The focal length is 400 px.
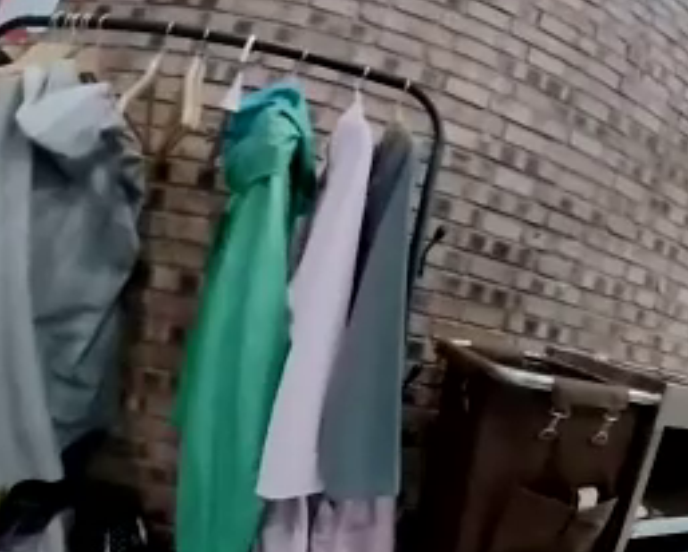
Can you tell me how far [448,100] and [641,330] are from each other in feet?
2.893

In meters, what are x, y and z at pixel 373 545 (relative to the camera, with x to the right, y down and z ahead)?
(0.021, 0.457, 0.612)

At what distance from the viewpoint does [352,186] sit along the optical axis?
1.892 feet

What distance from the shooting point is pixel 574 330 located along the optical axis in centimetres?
102.1

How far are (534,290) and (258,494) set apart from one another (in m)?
0.849

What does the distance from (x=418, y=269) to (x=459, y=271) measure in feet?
0.877

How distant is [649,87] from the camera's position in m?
1.024

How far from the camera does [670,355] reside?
1.027m

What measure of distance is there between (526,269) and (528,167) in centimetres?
27.2

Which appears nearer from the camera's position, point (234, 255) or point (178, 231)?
point (234, 255)

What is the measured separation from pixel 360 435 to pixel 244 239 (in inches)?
11.66

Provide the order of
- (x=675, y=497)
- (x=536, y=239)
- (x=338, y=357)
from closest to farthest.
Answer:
1. (x=338, y=357)
2. (x=675, y=497)
3. (x=536, y=239)

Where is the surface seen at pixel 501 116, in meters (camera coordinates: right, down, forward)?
(0.373, -0.431, 1.019)

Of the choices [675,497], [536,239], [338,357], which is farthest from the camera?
[536,239]

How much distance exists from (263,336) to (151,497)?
2.429 ft

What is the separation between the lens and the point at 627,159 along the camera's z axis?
1.024m

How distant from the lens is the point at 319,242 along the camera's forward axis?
1.872 feet

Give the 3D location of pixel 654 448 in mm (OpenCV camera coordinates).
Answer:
(516, 275, 500)

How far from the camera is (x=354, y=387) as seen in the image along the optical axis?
0.535 m

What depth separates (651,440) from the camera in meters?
0.500

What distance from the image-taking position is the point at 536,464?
52.3 centimetres

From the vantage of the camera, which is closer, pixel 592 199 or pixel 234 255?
pixel 234 255

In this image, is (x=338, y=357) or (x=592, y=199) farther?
(x=592, y=199)
